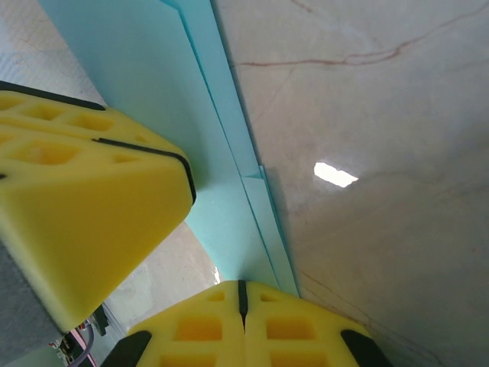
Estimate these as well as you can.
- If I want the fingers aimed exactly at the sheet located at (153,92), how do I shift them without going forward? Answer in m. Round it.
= left by 0.03, up by 0.06
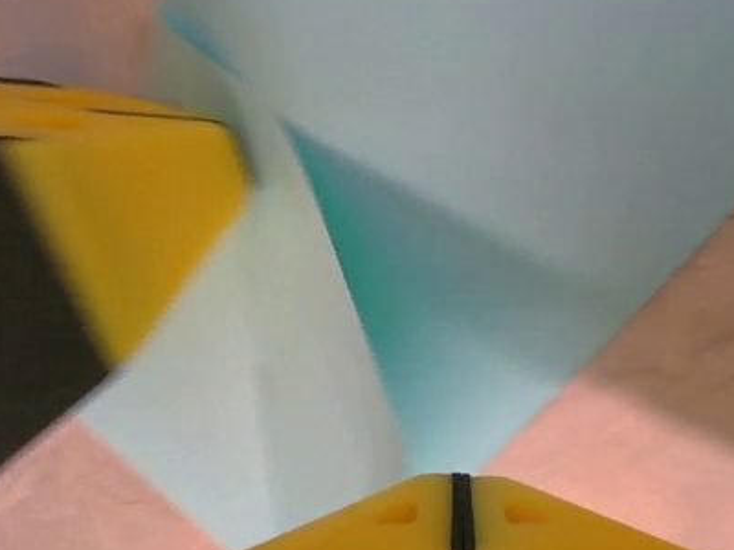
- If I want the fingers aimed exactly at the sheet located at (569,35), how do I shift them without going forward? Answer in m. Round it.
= right by 0.01, up by 0.06
